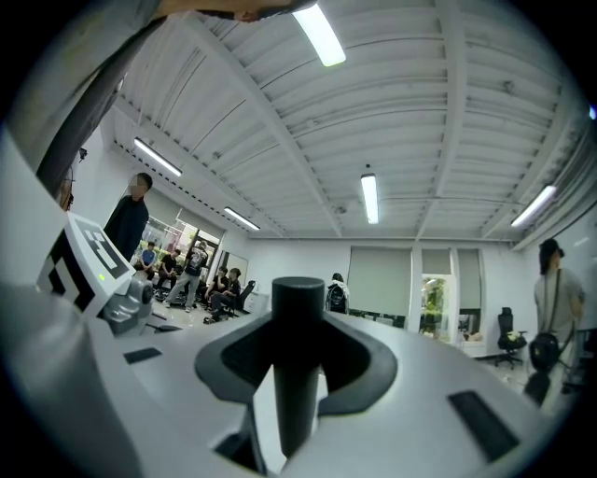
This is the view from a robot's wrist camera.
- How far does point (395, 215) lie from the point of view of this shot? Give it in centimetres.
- about 256.2 centimetres
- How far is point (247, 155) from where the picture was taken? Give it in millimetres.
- about 1978 millimetres
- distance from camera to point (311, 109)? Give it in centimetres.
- about 121.0 centimetres
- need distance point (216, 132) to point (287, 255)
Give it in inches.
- about 142.8 inches
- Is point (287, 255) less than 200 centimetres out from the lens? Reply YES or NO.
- NO
